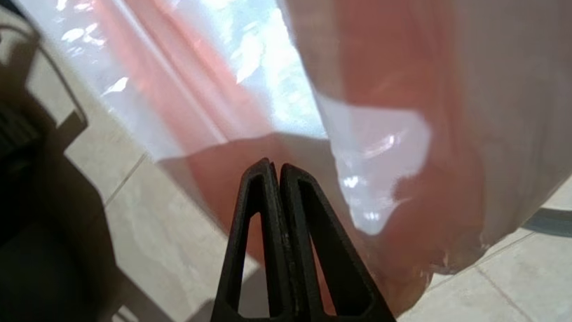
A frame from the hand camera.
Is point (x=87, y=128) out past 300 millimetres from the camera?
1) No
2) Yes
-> 2) Yes
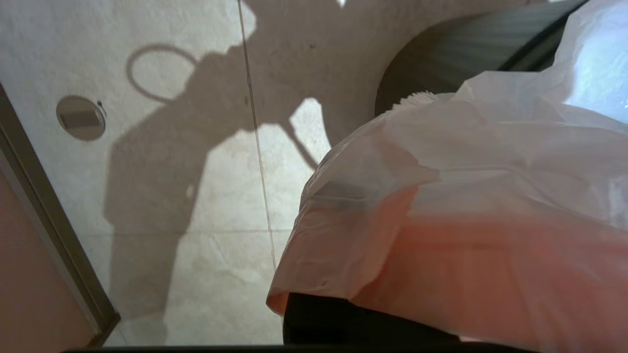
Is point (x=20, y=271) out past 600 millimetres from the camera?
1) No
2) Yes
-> 1) No
